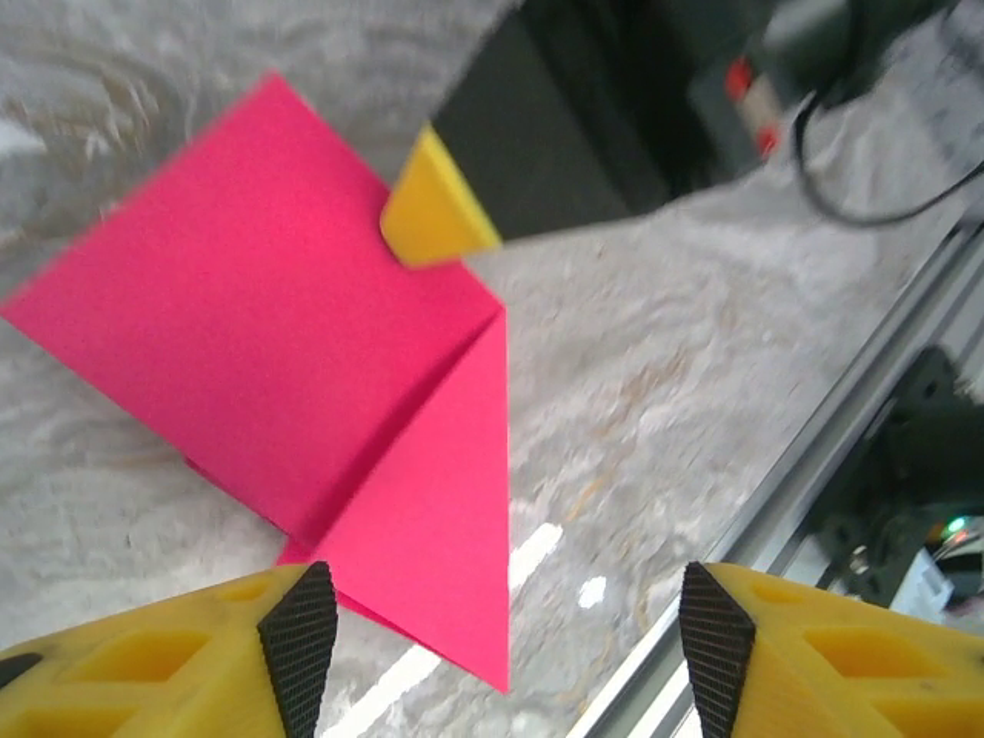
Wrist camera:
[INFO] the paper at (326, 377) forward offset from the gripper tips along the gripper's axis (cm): 9
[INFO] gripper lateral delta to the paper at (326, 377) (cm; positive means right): -5
